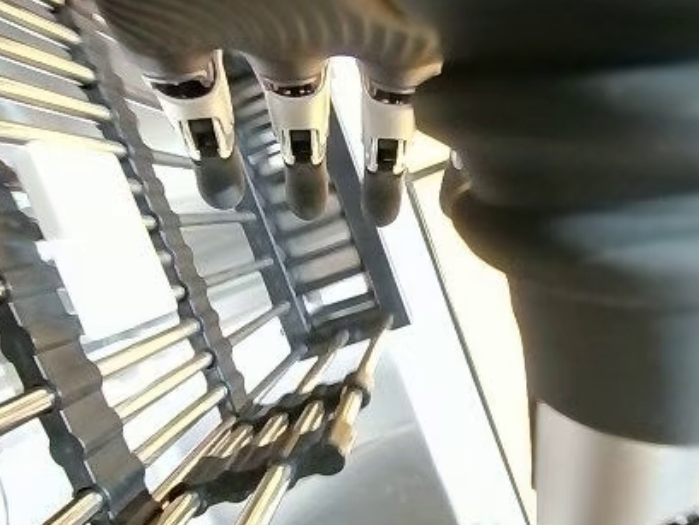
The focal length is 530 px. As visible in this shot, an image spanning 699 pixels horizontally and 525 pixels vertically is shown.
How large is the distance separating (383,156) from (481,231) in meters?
0.103

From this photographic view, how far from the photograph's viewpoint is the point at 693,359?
6.0 centimetres

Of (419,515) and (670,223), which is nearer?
(670,223)

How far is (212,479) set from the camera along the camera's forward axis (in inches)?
7.02

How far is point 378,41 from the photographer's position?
0.091 metres

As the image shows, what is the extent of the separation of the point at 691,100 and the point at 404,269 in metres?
0.344

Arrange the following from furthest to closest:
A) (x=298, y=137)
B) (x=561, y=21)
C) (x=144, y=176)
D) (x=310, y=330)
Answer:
(x=310, y=330)
(x=144, y=176)
(x=298, y=137)
(x=561, y=21)

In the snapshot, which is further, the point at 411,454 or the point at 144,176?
the point at 411,454

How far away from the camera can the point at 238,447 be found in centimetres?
19.9

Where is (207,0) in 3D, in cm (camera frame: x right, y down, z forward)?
(-2.1, -3.9, 8.5)

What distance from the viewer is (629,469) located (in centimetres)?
6.8

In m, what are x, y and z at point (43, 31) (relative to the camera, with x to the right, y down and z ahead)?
(-0.123, -0.092, 0.224)

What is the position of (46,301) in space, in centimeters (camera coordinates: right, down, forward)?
(-9.4, 1.2, 16.4)

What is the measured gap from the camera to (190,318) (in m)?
0.241

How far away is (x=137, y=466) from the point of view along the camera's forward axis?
17.6 cm

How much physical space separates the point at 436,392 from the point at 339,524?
0.447ft

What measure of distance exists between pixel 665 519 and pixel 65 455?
0.158 meters

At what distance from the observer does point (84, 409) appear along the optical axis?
163 mm

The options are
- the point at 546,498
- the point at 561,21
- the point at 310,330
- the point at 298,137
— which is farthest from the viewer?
the point at 310,330

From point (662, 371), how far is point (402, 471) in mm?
366

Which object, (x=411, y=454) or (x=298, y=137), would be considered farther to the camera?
(x=411, y=454)

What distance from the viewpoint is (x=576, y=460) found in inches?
2.85
